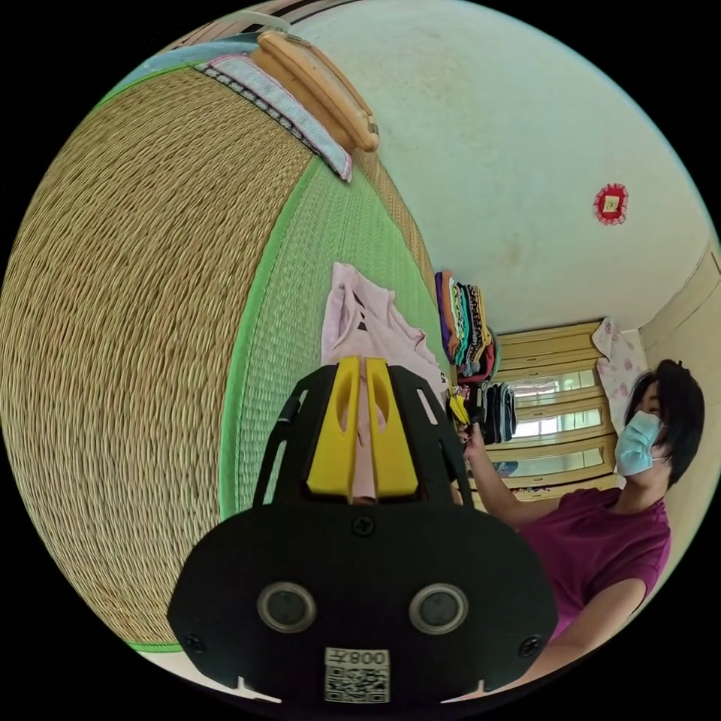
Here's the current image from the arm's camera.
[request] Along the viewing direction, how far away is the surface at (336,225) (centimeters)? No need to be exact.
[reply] 33cm
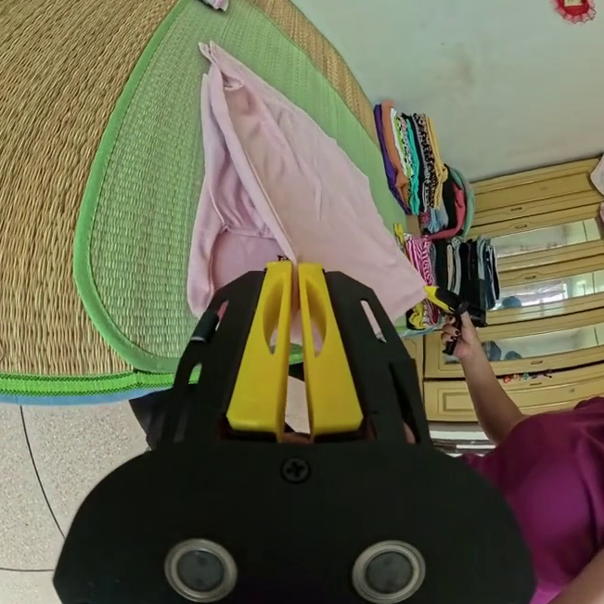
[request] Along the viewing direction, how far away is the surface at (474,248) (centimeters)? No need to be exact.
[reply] 161cm
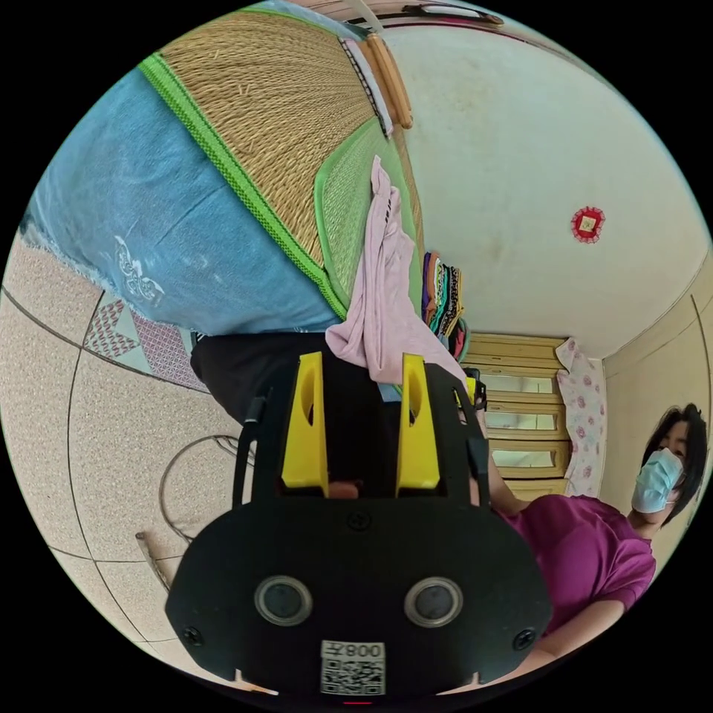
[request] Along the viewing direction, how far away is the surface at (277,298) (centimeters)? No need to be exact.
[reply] 21cm
